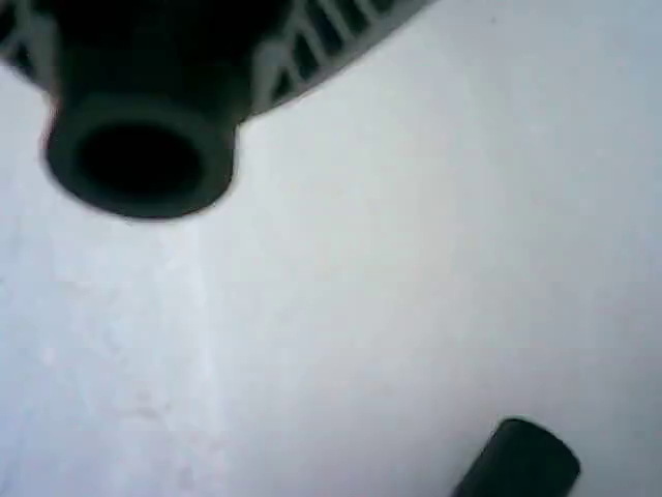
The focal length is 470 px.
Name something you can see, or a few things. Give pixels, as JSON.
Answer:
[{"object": "black sleeve", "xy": [522, 462]}]

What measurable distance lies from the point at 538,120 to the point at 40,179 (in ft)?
0.781

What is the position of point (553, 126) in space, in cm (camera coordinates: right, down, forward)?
(9.3, -5.4, 20.6)

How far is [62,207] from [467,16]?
0.212m

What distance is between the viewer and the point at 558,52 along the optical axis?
0.197m

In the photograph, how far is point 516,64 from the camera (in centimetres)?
19.9

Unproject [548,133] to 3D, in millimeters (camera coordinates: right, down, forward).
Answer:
(91, -51, 207)

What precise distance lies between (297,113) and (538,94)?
0.106 meters

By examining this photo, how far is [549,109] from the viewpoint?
204 millimetres

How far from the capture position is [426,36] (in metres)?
0.198

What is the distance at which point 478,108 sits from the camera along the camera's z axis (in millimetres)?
206

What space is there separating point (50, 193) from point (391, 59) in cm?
17.9

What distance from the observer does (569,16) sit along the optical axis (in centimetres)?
19.2

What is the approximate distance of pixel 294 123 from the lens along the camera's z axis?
214mm

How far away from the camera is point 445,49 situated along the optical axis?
0.653 feet
